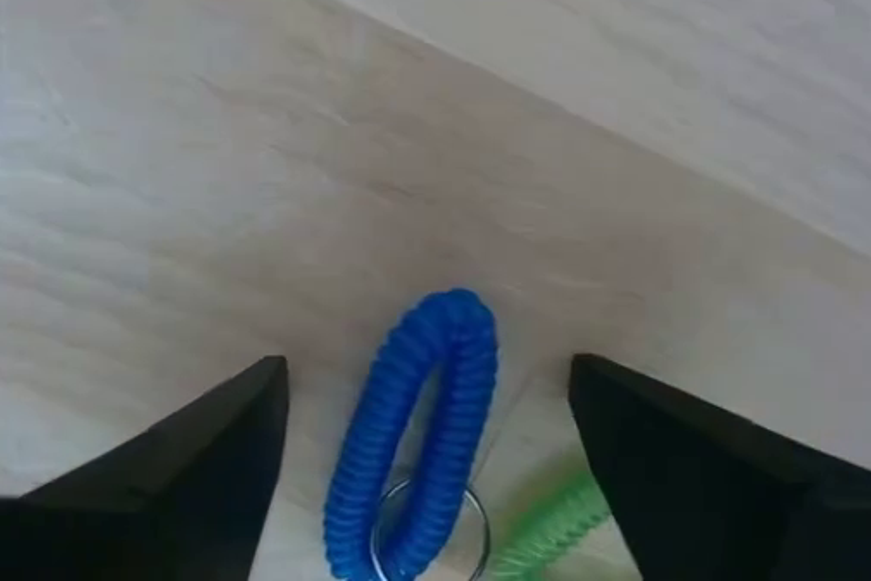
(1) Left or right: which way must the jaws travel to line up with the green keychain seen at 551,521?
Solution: The answer is right.
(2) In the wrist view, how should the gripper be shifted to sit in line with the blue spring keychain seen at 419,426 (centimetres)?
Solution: Shift 0.1 centimeters to the left and 1.0 centimeters down.
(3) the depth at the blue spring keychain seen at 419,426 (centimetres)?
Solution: It's 11.0 centimeters away.
